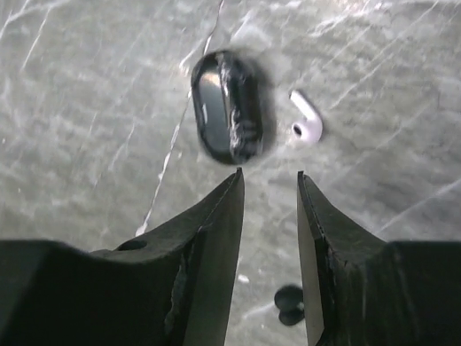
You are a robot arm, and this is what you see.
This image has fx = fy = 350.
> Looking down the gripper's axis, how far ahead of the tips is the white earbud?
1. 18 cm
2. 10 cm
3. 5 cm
3
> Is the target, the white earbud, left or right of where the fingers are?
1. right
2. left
1
